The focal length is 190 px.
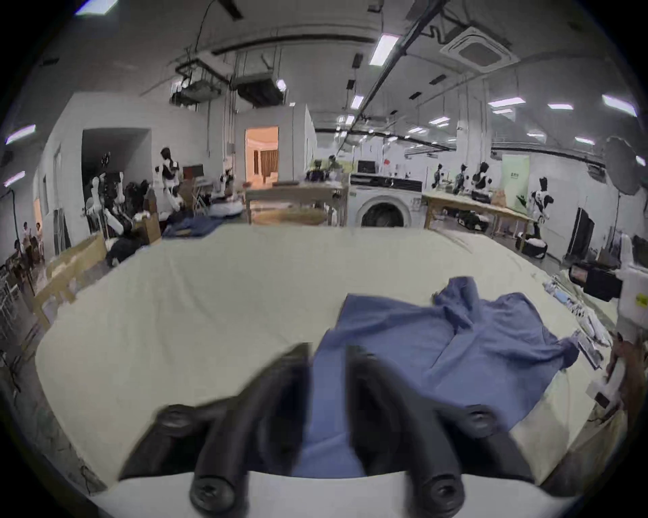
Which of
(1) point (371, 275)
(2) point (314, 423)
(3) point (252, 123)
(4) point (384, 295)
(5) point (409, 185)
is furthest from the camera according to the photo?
(3) point (252, 123)

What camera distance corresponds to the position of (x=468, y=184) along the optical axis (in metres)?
3.96

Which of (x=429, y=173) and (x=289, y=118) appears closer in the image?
(x=289, y=118)

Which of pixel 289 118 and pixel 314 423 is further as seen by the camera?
pixel 289 118

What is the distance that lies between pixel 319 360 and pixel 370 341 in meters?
0.10

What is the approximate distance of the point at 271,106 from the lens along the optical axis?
476.9 centimetres

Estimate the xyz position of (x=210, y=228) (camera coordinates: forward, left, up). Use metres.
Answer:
(0.862, 0.579, 0.160)

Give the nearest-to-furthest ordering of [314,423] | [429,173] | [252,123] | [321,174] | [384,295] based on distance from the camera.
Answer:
[314,423], [384,295], [321,174], [252,123], [429,173]

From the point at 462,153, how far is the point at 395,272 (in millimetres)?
7168

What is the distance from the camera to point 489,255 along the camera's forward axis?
70.7cm

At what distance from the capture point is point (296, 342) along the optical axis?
1.039 feet

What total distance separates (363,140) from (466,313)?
8454 millimetres

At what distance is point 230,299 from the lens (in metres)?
0.41

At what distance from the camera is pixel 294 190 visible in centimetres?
143.9

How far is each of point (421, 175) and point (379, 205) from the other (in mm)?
7132

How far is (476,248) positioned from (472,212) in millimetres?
3829

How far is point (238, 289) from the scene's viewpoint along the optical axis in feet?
1.47

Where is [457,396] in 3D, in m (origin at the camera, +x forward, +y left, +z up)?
(0.197, -0.204, -0.210)

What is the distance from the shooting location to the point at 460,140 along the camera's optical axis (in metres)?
4.69

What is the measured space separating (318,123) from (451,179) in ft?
18.52

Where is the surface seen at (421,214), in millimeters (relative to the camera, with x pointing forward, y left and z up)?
(1462, -813, 375)

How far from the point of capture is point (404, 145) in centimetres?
680.5

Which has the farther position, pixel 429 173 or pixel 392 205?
pixel 429 173
